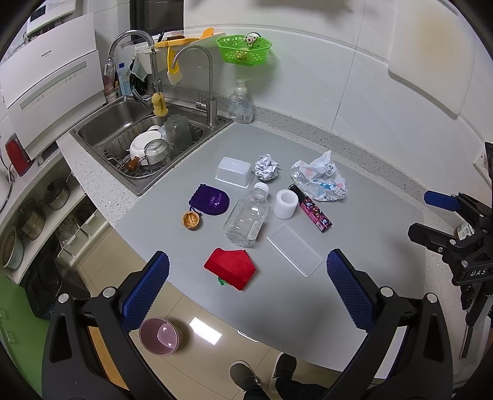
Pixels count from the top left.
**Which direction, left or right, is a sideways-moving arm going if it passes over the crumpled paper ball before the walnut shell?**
left

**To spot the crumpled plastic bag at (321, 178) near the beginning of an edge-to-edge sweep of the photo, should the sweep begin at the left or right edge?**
right

